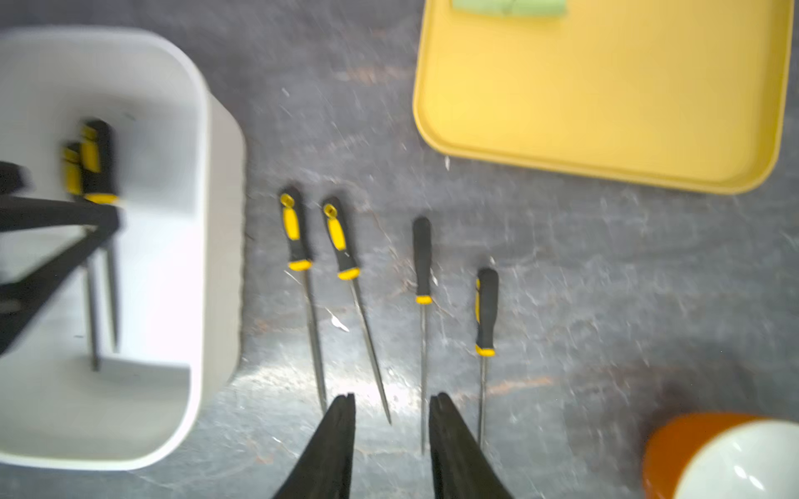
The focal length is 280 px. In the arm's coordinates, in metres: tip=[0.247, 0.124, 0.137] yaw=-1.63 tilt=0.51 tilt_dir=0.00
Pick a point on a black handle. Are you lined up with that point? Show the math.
Black handle: at (423, 246)
Spot straight below the gripper: (398, 323)
Offset right in the image: about 0.019 m
Offset up in the image: about 0.057 m
Image right, in the arm's axes = (cos(yaw), sin(yaw)) = (cos(-1.63), sin(-1.63)) = (-0.059, -0.998)
Image up, in the arm's axes = (-sin(yaw), cos(yaw)) = (0.998, -0.059)
Move = offset right * image right + offset up * image up = 0.019 * (-0.059, -0.998) + 0.057 * (0.998, -0.059) = (0.056, -0.022) m
Target = tip + move = (0.247, 0.124) + (0.056, -0.022) = (0.303, 0.102) m
Distance to move = sqrt(0.056^2 + (-0.022)^2) = 0.060 m
Lined up (within 0.02 m)? 0.060 >= 0.02, so no
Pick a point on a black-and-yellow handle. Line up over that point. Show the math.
Black-and-yellow handle: at (331, 205)
Spot straight below the gripper: (398, 323)
Offset right in the image: about -0.051 m
Offset up in the image: about 0.086 m
Image right, in the arm's axes = (cos(yaw), sin(yaw)) = (cos(-1.63), sin(-1.63)) = (-0.059, -0.998)
Image up, in the arm's axes = (-sin(yaw), cos(yaw)) = (0.998, -0.059)
Move = offset right * image right + offset up * image up = -0.051 * (-0.059, -0.998) + 0.086 * (0.998, -0.059) = (0.089, 0.046) m
Target = tip + move = (0.247, 0.124) + (0.089, 0.046) = (0.336, 0.170) m
Distance to move = sqrt(0.089^2 + 0.046^2) = 0.100 m
Lined up already (within 0.02 m)? 0.100 >= 0.02, so no
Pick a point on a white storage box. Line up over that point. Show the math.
White storage box: at (112, 418)
Spot straight below the gripper: (398, 323)
Offset right in the image: about -0.201 m
Offset up in the image: about -0.059 m
Image right, in the arm's axes = (cos(yaw), sin(yaw)) = (cos(-1.63), sin(-1.63)) = (-0.059, -0.998)
Image up, in the arm's axes = (-sin(yaw), cos(yaw)) = (0.998, -0.059)
Move = offset right * image right + offset up * image up = -0.201 * (-0.059, -0.998) + (-0.059) * (0.998, -0.059) = (-0.047, 0.204) m
Target = tip + move = (0.247, 0.124) + (-0.047, 0.204) = (0.200, 0.328) m
Distance to move = sqrt((-0.047)^2 + 0.204^2) = 0.209 m
Lined up already (within 0.02 m)? 0.209 >= 0.02, so no
